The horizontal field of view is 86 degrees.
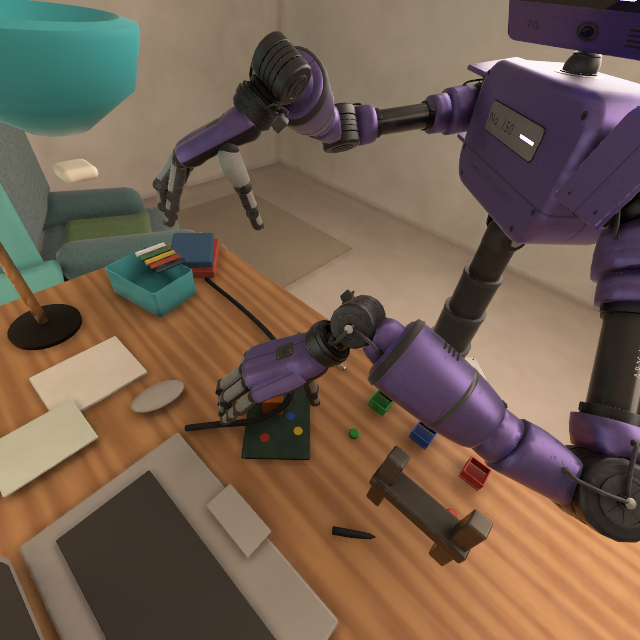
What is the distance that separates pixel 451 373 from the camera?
0.53 meters

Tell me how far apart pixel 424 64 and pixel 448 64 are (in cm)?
19.5

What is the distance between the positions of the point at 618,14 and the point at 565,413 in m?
1.88

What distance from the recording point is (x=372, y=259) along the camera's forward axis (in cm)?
284.5

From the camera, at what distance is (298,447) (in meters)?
0.82

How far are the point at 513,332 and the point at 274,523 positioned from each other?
2.22 meters

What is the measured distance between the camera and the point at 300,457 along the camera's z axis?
0.80 m

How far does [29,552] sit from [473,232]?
127.84 inches

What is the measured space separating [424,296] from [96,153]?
2.80 metres

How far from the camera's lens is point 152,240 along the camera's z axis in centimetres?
176.6

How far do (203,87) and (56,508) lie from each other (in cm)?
345.5

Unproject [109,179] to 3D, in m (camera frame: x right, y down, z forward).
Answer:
(-1.771, -1.182, 2.884)

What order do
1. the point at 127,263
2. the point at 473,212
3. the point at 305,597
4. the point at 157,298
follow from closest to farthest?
1. the point at 305,597
2. the point at 157,298
3. the point at 127,263
4. the point at 473,212

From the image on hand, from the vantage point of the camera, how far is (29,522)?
2.179 ft

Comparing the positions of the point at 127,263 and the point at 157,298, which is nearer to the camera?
the point at 157,298

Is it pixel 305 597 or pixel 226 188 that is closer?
pixel 305 597

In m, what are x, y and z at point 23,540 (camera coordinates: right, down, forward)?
(-0.556, 0.414, 0.643)

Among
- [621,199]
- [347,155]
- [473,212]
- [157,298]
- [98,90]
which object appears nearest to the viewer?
[98,90]

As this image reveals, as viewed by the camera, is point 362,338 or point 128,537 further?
point 128,537

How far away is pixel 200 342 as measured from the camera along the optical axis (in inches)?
40.51

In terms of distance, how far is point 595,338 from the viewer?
2.41 meters

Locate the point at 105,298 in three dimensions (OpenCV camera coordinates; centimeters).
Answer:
(-70.2, -7.0, 112.1)

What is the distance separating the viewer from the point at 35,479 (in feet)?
2.36
